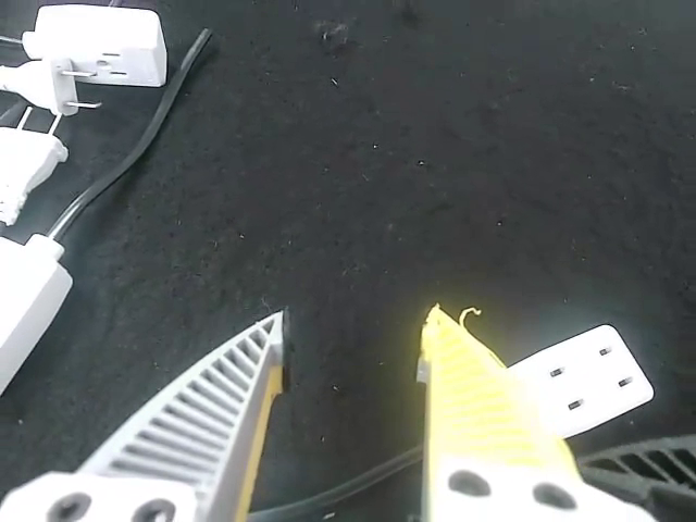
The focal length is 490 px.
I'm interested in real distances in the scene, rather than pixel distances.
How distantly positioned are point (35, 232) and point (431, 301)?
158 millimetres

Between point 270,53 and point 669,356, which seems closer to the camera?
point 669,356

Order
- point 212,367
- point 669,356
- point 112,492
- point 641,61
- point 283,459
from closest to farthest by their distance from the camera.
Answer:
point 112,492 → point 212,367 → point 283,459 → point 669,356 → point 641,61

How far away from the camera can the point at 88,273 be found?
18.8 cm

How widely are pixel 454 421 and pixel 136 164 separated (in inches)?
7.00

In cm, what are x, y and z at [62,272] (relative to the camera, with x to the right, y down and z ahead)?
(-9.6, 0.7, 17.5)

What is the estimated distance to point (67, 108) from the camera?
216 mm

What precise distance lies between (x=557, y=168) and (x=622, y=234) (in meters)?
0.04

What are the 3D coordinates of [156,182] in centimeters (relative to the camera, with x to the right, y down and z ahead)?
(-7.6, -3.0, 21.1)

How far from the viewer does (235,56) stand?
25.2 cm

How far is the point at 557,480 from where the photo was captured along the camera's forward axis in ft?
0.25

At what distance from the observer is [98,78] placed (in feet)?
0.73

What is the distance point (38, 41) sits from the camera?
0.678 feet

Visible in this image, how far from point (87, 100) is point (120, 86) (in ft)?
0.05

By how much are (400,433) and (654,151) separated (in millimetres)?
197

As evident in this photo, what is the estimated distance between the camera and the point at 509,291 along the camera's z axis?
0.675 feet

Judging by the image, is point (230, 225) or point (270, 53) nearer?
point (230, 225)

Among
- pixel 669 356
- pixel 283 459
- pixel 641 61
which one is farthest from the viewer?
pixel 641 61

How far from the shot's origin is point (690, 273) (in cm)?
21.9

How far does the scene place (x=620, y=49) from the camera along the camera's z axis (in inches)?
11.38

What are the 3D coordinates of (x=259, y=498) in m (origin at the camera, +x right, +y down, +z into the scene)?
(-0.025, 0.079, 0.161)

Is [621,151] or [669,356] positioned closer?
[669,356]

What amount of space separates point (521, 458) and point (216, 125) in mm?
194
